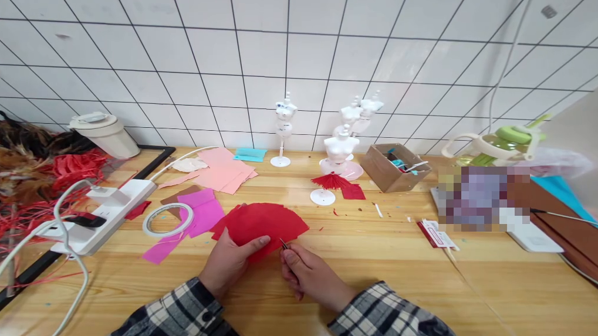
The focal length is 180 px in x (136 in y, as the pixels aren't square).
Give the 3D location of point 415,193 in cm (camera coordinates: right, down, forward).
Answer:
(31.4, 9.1, 51.3)

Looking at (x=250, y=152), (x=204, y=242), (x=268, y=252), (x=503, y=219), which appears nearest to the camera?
(x=268, y=252)

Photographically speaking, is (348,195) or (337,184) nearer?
(337,184)

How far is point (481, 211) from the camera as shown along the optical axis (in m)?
0.395

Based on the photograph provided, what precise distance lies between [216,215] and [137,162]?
1.173 ft

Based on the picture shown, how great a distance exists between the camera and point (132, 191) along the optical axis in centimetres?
39.3

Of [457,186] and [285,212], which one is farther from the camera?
[457,186]

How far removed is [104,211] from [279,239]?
37.2cm

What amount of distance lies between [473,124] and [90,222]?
38.24 inches

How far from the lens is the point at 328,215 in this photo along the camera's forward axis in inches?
16.79

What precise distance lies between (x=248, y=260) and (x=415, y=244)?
33.5 centimetres

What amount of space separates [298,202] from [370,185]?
0.728ft

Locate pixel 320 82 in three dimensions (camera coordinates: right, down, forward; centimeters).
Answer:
(5.1, -26.8, 44.3)

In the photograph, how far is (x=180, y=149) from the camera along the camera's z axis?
0.590 metres

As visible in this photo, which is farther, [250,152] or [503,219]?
[250,152]

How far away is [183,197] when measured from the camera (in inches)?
16.72

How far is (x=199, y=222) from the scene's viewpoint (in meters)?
0.379

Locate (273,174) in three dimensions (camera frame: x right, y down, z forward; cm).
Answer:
(-7.6, 2.5, 52.5)

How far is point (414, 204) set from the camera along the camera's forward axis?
481 mm

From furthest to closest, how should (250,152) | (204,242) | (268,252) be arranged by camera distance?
(250,152), (204,242), (268,252)

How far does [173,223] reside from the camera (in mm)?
373

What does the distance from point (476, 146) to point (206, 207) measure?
661mm

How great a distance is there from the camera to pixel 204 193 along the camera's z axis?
1.434ft
